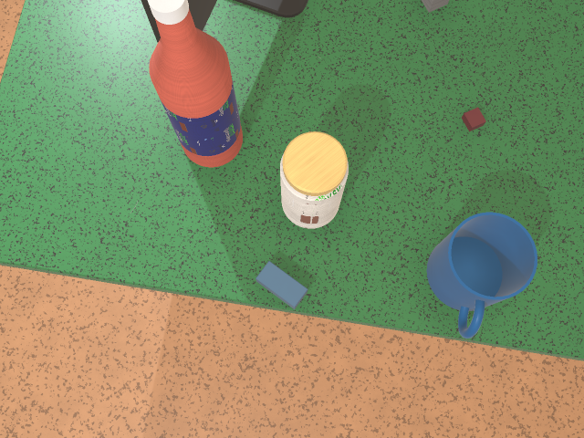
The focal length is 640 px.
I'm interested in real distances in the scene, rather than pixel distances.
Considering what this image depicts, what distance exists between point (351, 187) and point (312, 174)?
159mm

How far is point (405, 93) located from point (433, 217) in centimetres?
16.3

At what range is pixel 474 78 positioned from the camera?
2.659 ft

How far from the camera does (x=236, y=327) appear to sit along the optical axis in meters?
1.471

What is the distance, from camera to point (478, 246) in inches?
29.63

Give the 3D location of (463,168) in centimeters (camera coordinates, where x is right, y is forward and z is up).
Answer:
(20.9, 78.1, 6.2)

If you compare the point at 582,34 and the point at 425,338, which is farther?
the point at 425,338

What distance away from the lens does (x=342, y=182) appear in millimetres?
642

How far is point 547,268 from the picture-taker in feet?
2.462

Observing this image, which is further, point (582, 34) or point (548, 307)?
point (582, 34)

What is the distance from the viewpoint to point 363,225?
30.03 inches

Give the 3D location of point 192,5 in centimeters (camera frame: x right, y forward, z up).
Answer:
(-10.5, 66.9, 22.4)

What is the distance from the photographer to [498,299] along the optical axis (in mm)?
636

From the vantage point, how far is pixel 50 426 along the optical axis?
55.76 inches

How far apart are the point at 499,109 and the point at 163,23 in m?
0.464

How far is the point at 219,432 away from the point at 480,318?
923mm

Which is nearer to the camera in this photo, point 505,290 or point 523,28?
point 505,290
